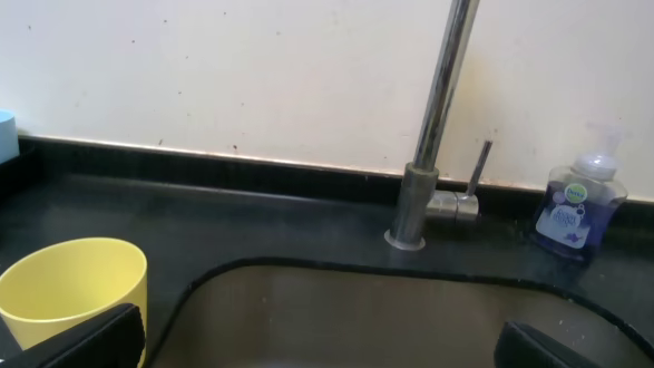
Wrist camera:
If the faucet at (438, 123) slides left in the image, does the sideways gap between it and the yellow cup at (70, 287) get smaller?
yes
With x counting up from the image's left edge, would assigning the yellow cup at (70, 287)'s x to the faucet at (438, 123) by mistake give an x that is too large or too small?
too small
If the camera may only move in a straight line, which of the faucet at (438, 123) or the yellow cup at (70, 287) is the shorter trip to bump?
the yellow cup
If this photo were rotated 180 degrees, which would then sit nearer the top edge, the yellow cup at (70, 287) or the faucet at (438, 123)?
the yellow cup
